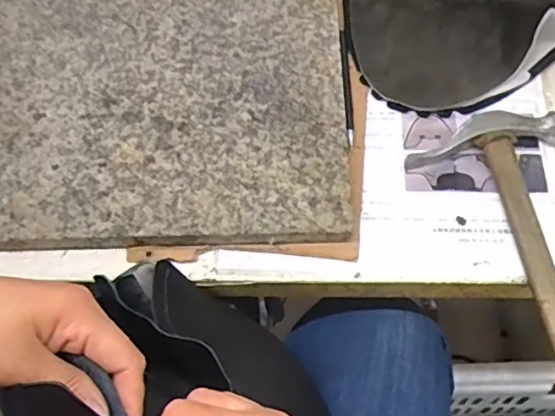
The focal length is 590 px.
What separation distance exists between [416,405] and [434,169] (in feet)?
0.680

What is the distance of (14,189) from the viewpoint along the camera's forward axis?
20.04 inches

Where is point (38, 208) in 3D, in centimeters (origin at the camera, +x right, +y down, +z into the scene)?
(-20.4, 0.1, 50.2)

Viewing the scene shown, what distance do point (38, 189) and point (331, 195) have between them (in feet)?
0.828

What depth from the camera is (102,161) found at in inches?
20.47

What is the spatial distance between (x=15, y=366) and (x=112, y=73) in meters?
0.340

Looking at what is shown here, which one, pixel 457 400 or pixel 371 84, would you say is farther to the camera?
pixel 457 400

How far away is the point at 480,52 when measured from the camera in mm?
579

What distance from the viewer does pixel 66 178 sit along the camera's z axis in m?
0.510

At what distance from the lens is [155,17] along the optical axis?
600mm

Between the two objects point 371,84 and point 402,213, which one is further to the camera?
point 371,84

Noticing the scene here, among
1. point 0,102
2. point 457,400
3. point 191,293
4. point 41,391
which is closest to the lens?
point 41,391

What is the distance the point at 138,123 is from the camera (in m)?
0.540

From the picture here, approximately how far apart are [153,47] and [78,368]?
35.7 centimetres

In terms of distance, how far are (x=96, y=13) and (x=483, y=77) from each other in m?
0.390

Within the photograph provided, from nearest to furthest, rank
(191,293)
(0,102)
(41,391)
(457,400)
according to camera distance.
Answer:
(41,391) < (191,293) < (0,102) < (457,400)

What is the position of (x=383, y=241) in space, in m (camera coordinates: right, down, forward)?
(0.090, 0.028, 0.505)

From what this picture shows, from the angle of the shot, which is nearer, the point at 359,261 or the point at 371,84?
the point at 359,261

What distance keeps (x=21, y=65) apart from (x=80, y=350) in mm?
365

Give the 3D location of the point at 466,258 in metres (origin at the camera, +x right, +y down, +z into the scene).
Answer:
(0.158, 0.043, 0.495)

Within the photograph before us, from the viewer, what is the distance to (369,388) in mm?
506

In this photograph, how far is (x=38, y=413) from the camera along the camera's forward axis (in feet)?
1.016

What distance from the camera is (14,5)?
0.625 metres
